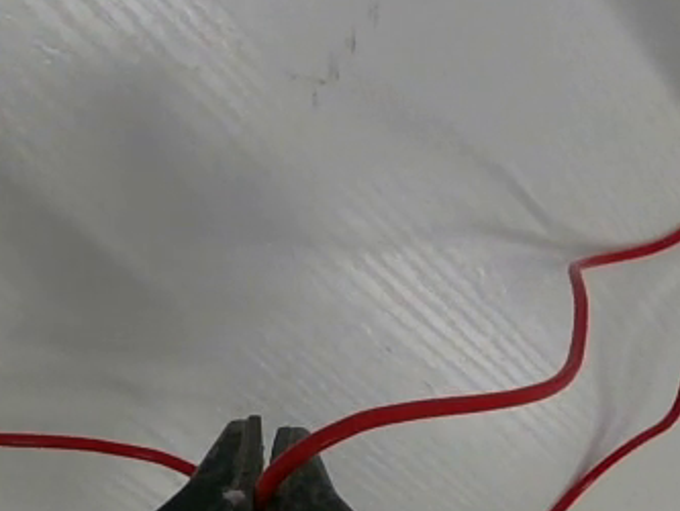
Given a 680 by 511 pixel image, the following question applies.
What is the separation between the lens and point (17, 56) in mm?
165

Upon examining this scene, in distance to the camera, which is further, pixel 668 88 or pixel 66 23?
pixel 668 88

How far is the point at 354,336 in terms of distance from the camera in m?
0.196

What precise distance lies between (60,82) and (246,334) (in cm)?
6.8

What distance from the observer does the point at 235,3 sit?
0.175m

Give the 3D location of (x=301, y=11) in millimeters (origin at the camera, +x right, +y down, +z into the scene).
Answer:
(-9, -52, 179)

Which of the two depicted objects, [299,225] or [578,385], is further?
[578,385]

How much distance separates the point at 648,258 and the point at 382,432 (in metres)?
0.083

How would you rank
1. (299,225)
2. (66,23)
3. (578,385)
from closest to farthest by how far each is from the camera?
(66,23) → (299,225) → (578,385)

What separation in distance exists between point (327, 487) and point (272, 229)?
0.290 feet

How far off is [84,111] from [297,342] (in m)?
0.070

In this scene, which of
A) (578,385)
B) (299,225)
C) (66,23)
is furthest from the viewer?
(578,385)

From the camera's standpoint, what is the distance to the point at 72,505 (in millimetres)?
184

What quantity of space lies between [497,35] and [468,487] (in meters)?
0.114

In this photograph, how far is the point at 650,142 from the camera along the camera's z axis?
8.17 inches

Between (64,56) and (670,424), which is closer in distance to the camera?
(64,56)

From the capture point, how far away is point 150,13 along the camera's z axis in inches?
6.71

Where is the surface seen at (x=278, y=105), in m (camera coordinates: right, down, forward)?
(-0.014, -0.033, 0.181)

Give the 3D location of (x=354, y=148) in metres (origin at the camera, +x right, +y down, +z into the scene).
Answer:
(0.003, -0.024, 0.187)

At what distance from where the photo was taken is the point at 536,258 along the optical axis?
20.5 cm

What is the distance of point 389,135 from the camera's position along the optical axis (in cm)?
18.9

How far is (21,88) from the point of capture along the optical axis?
166mm

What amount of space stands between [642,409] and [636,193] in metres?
0.061
